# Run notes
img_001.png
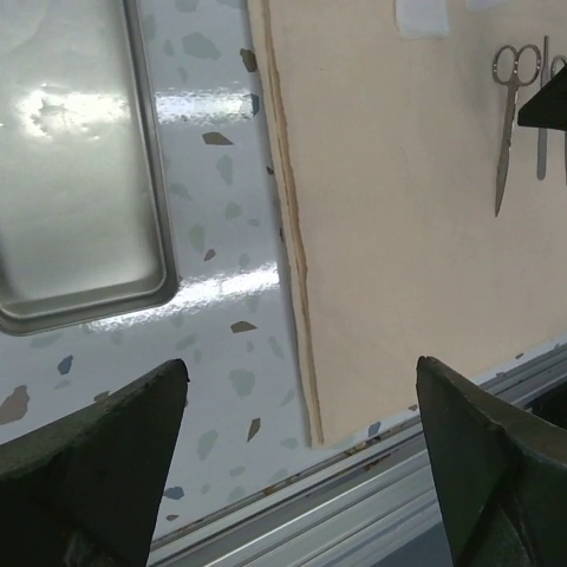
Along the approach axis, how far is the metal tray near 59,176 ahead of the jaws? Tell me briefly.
Approximately 11.9 cm.
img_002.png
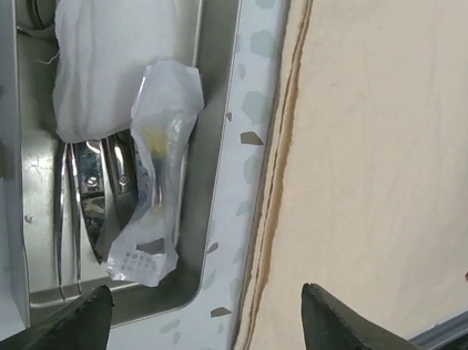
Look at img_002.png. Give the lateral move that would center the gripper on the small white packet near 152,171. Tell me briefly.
2.6 cm to the left, approximately.
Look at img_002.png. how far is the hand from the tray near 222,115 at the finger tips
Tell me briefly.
Roughly 8.7 cm.
